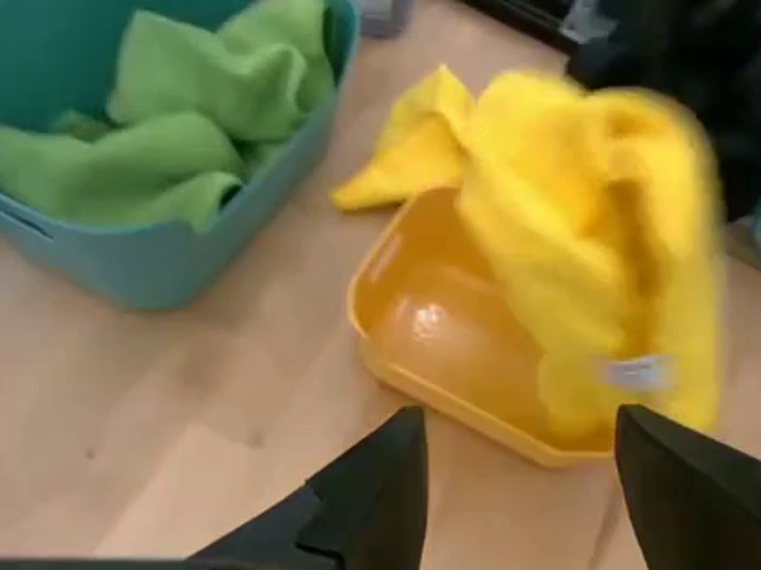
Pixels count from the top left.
Is it more than 200 mm in a straight line from the gripper's fingertips to the teal basket at pixel <111, 257>? Reply YES or NO.

YES

In the frame, which way do you look from the orange basket at pixel <443, 353> to find the teal basket at pixel <111, 257>: down or up?

up

Given that the teal basket at pixel <111, 257> won't move, must the orange basket at pixel <443, 353> go left or right to reach it?

left

